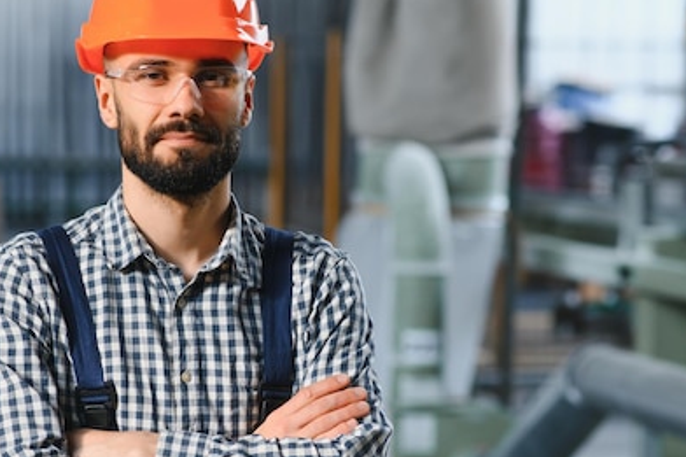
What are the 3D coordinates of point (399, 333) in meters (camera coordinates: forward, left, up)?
(5.77, -0.21, -0.39)

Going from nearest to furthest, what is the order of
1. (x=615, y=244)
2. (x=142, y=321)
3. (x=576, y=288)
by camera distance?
(x=142, y=321) → (x=615, y=244) → (x=576, y=288)

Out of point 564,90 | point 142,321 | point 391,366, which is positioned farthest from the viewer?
point 564,90

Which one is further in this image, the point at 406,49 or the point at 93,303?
the point at 406,49

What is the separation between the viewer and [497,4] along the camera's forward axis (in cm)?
595

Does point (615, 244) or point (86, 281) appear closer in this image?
point (86, 281)

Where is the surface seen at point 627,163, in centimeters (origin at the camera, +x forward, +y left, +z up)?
(731, -131, 30)

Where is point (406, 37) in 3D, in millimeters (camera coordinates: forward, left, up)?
(6147, -248, 742)

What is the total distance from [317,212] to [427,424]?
8260mm

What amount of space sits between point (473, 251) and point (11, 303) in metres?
4.28

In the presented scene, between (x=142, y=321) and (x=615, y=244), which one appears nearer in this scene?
(x=142, y=321)

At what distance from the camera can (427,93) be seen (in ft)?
19.9

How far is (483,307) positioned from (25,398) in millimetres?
4287

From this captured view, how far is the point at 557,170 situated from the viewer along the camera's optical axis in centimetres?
1351

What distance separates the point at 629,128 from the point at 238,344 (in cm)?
1182

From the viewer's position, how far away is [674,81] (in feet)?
51.5

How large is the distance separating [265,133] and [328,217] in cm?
965

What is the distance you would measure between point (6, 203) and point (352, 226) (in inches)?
452

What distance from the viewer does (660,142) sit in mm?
5720

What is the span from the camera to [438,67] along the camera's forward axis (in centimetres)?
602

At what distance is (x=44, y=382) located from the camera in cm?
176

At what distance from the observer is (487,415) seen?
18.4 feet

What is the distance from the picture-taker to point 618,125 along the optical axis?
44.6 ft
